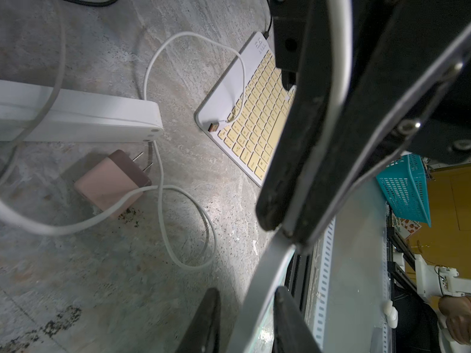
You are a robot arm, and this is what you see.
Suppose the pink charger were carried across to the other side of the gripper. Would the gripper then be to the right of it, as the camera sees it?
no
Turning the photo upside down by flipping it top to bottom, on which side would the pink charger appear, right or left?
left
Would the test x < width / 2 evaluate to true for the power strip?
yes
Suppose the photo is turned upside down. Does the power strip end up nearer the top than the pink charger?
no
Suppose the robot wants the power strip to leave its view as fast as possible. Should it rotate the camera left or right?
right
